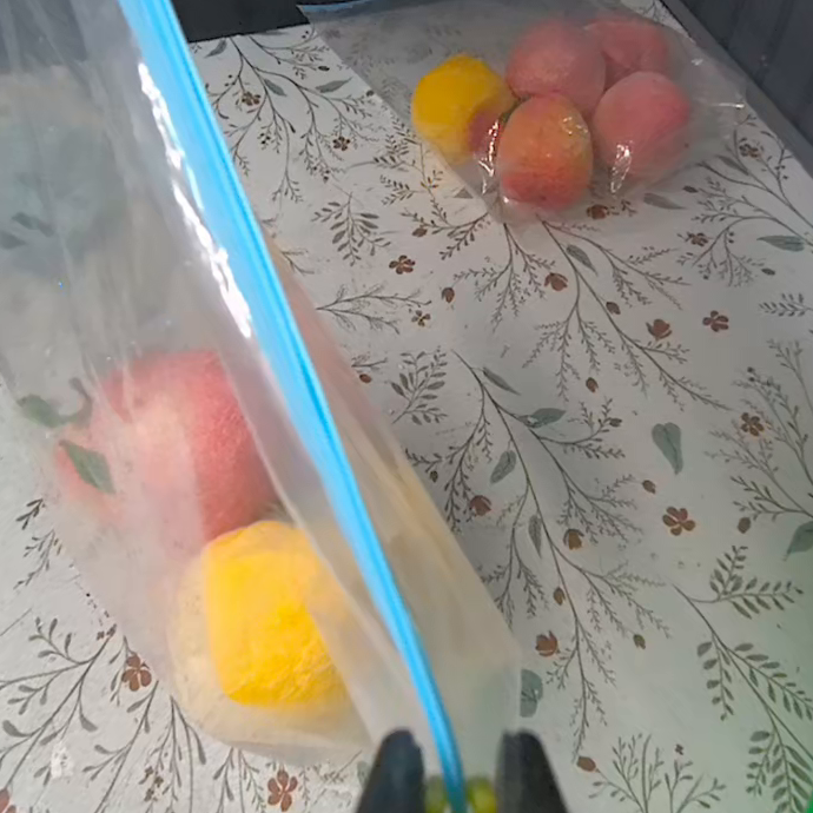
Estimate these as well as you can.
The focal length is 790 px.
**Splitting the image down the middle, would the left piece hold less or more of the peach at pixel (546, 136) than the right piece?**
Less

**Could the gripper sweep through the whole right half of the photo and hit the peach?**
Yes

